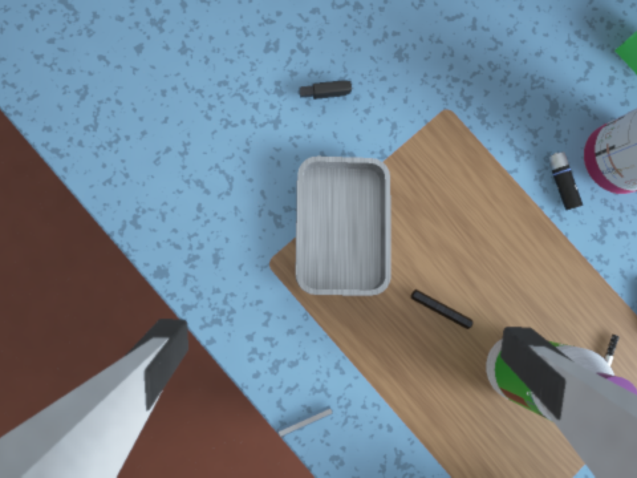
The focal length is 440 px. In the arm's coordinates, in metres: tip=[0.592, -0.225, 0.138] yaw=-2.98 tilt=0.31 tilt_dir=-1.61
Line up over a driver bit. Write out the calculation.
Driver bit: pixel (305, 421)
Spot straight below the gripper: (305, 305)
Error right in the image: about 0.001 m
Error up in the image: about -0.091 m
Image right, in the arm's axes = (cos(yaw), sin(yaw)) = (cos(-2.98), sin(-2.98)) = (-0.987, -0.161)
Image up, in the arm's axes = (-sin(yaw), cos(yaw)) = (0.161, -0.987)
Move = error right * image right + error up * image up = 0.001 * (-0.987, -0.161) + (-0.091) * (0.161, -0.987) = (-0.016, 0.090) m
Goal = tip + move = (0.592, -0.225) + (-0.016, 0.090) = (0.576, -0.135) m
Length of the move = sqrt((-0.016)^2 + 0.090^2) = 0.091 m
Lined up before the move (within 0.02 m)? 0.091 >= 0.02, so no
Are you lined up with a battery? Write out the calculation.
Battery: pixel (564, 181)
Spot straight below the gripper: (305, 305)
Error right in the image: about 0.223 m
Error up in the image: about 0.112 m
Image right, in the arm's axes = (cos(yaw), sin(yaw)) = (cos(-2.98), sin(-2.98)) = (-0.987, -0.161)
Image up, in the arm's axes = (-sin(yaw), cos(yaw)) = (0.161, -0.987)
Move = error right * image right + error up * image up = 0.223 * (-0.987, -0.161) + 0.112 * (0.161, -0.987) = (-0.202, -0.146) m
Goal = tip + move = (0.592, -0.225) + (-0.202, -0.146) = (0.390, -0.371) m
Length of the move = sqrt((-0.202)^2 + (-0.146)^2) = 0.249 m
Lined up (within 0.02 m)? 0.249 >= 0.02, so no
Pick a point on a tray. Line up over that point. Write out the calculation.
Tray: pixel (343, 226)
Spot straight below the gripper: (305, 305)
Error right in the image: about 0.030 m
Error up in the image: about 0.068 m
Image right, in the arm's axes = (cos(yaw), sin(yaw)) = (cos(-2.98), sin(-2.98)) = (-0.987, -0.161)
Image up, in the arm's axes = (-sin(yaw), cos(yaw)) = (0.161, -0.987)
Move = error right * image right + error up * image up = 0.030 * (-0.987, -0.161) + 0.068 * (0.161, -0.987) = (-0.019, -0.072) m
Goal = tip + move = (0.592, -0.225) + (-0.019, -0.072) = (0.573, -0.297) m
Length of the move = sqrt((-0.019)^2 + (-0.072)^2) = 0.074 m
Lined up before the move (within 0.02 m)? 0.074 >= 0.02, so no
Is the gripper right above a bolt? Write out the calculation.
Bolt: pixel (611, 348)
Spot straight below the gripper: (305, 305)
Error right in the image: about 0.262 m
Error up in the image: about -0.032 m
Image right, in the arm's axes = (cos(yaw), sin(yaw)) = (cos(-2.98), sin(-2.98)) = (-0.987, -0.161)
Image up, in the arm's axes = (-sin(yaw), cos(yaw)) = (0.161, -0.987)
Move = error right * image right + error up * image up = 0.262 * (-0.987, -0.161) + (-0.032) * (0.161, -0.987) = (-0.264, -0.011) m
Goal = tip + move = (0.592, -0.225) + (-0.264, -0.011) = (0.328, -0.236) m
Length of the move = sqrt((-0.264)^2 + (-0.011)^2) = 0.264 m
Lined up (within 0.02 m)? 0.264 >= 0.02, so no
